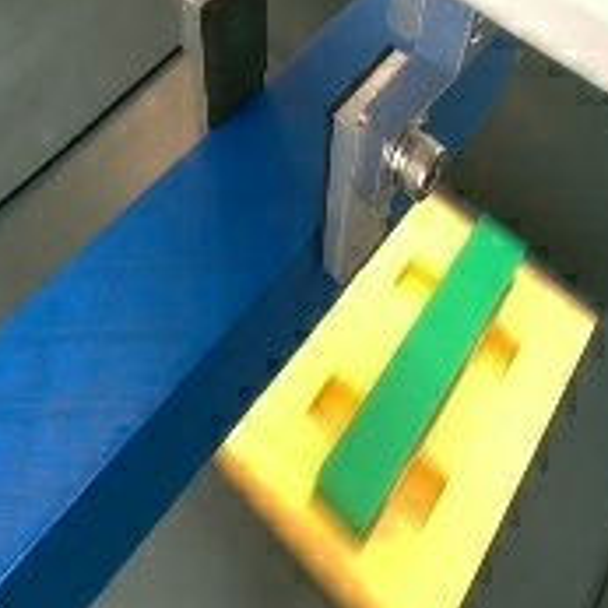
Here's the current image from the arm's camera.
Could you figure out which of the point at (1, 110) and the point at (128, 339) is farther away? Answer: The point at (1, 110).
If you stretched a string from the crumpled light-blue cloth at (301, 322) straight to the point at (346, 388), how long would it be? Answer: Not in view.
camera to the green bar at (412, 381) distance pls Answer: Approx. 14.2 inches.
